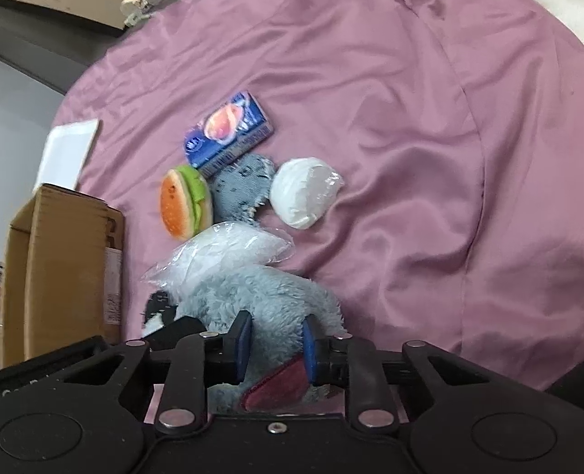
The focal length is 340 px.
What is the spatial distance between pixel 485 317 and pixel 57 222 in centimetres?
32.2

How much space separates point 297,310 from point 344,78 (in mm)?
188

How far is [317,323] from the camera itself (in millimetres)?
120

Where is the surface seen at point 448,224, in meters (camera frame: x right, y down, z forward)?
(0.082, -0.006, 0.164)

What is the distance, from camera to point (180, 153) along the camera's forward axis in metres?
0.297

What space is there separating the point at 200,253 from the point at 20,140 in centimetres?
164.0

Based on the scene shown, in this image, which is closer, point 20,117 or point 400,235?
point 400,235

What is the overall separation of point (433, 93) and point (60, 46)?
84.4 centimetres

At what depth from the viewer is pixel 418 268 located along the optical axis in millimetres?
167

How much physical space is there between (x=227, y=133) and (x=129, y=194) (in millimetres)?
146

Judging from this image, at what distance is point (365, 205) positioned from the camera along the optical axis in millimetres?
195

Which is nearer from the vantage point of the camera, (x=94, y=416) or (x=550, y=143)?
(x=94, y=416)

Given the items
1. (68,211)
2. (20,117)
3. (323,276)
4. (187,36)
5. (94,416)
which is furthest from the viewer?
(20,117)

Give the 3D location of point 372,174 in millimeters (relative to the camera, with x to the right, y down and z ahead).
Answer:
(46, -35, 189)

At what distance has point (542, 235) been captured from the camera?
14.3 centimetres

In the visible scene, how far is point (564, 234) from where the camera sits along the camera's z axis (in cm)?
13.6

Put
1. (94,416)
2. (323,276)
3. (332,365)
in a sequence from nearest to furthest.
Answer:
(94,416)
(332,365)
(323,276)

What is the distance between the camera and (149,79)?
0.392 m

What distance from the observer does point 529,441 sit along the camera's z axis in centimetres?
4.2

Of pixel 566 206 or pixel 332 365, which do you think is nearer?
pixel 332 365

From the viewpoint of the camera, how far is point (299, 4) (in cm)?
27.9

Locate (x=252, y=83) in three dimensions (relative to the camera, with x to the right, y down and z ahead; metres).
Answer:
(-0.034, -0.134, 0.275)

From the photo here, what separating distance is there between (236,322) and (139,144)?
0.300 m
